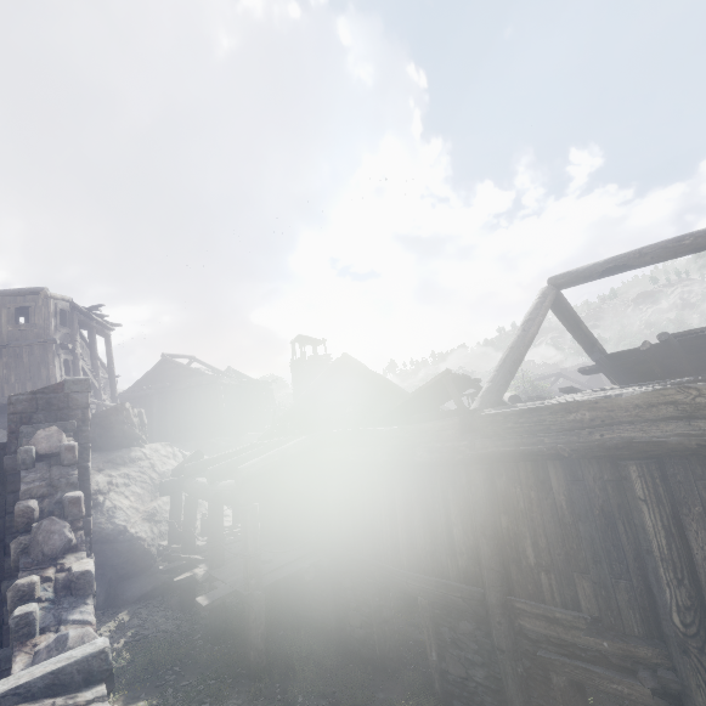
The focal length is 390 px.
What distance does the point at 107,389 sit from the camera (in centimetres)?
2985

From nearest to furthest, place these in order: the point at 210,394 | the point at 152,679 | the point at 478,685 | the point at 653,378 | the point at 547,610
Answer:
the point at 547,610
the point at 478,685
the point at 152,679
the point at 653,378
the point at 210,394

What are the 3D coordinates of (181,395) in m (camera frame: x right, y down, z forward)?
(-15.79, 4.05, 35.42)

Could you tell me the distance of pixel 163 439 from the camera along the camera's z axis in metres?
34.6

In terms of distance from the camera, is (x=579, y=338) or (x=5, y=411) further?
(x=5, y=411)

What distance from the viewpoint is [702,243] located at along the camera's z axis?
800 cm

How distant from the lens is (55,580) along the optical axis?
4.81 meters

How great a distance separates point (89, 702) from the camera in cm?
298

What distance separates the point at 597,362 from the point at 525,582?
310 inches

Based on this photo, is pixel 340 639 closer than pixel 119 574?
Yes

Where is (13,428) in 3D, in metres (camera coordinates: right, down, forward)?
(-6.41, 1.45, 7.20)

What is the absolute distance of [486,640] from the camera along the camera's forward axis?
21.0 feet

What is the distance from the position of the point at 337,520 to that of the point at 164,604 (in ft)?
24.1

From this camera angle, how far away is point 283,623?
10253 mm

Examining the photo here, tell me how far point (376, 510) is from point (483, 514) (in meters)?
2.87

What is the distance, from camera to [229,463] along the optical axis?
10.9 m

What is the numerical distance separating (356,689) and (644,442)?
23.3 ft

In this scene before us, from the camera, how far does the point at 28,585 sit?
14.6ft

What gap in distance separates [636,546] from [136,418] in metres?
18.5

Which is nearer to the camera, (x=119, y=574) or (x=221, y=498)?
(x=221, y=498)

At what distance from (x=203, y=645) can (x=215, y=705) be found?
8.09ft

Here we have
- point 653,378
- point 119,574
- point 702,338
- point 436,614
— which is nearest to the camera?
point 436,614

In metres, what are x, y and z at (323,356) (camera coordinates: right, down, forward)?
(-3.07, 0.54, 40.48)
